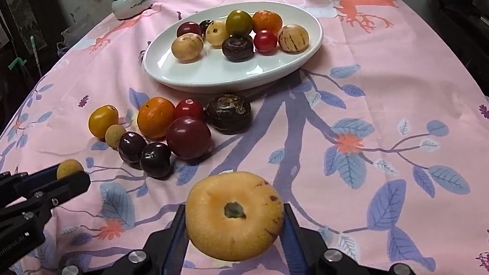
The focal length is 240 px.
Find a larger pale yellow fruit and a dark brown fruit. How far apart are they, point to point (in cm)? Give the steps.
Larger pale yellow fruit: pixel (234, 212), depth ≈ 9.9 cm
Dark brown fruit: pixel (227, 112), depth ≈ 22.3 cm
Difference across the image ≈ 6.2 cm
Depth difference = 22.3 - 9.9 = 12.4 cm
Straight-line distance = sqrt(difference across the image^2 + depth difference^2) = sqrt(6.2^2 + 12.4^2) = 13.9 cm
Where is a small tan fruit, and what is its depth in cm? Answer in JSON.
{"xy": [115, 132], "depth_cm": 24.2}
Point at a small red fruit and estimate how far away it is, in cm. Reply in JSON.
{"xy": [266, 42], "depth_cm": 28.8}
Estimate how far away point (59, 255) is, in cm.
15.2
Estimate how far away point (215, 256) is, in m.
0.097
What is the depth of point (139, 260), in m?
0.073
